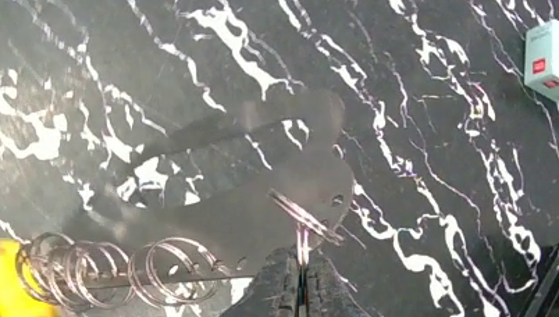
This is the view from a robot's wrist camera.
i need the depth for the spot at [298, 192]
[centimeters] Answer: ~38.0 cm.
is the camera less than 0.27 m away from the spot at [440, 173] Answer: No.
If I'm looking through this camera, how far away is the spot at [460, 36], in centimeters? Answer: ~50.2 cm.
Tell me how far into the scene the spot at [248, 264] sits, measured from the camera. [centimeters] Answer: ~34.9 cm.
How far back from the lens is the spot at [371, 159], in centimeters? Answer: ~41.9 cm.
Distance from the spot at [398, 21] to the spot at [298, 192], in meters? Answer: ~0.171 m.
